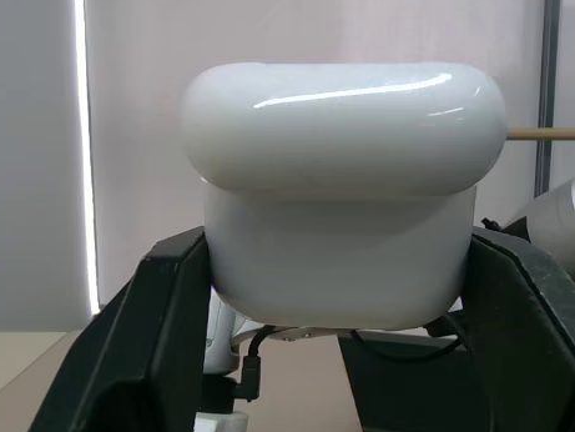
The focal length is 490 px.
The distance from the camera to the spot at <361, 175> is 8 centimetres.
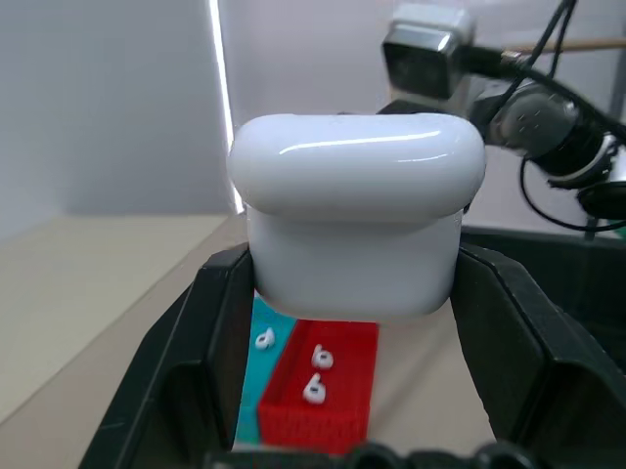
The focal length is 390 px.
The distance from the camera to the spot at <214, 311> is 7 centimetres.
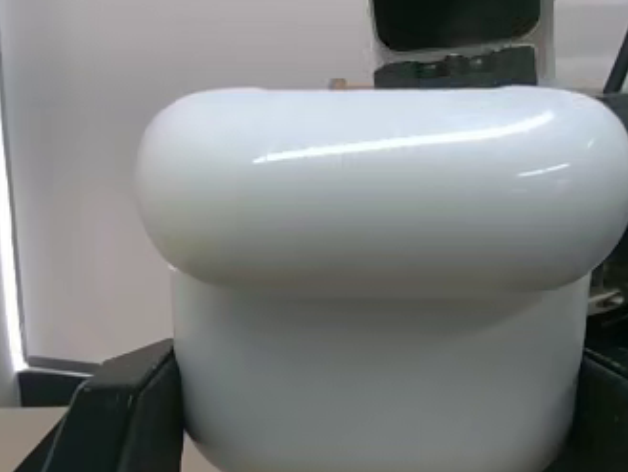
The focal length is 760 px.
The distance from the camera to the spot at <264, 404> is 9 centimetres.
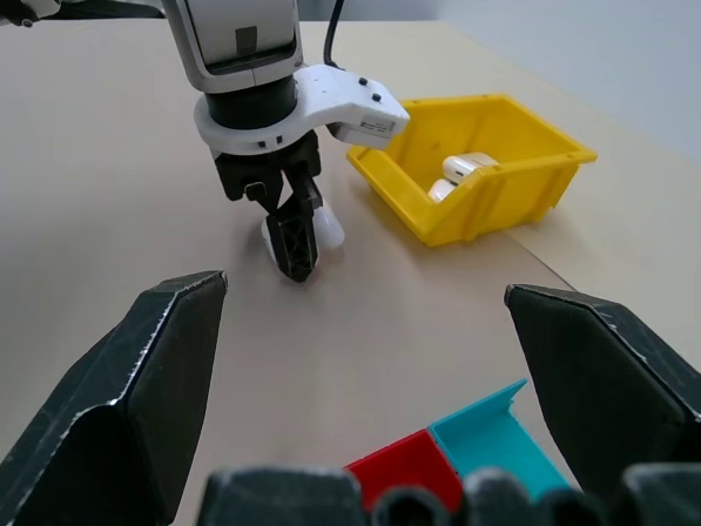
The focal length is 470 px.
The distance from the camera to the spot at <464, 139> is 44 centimetres.
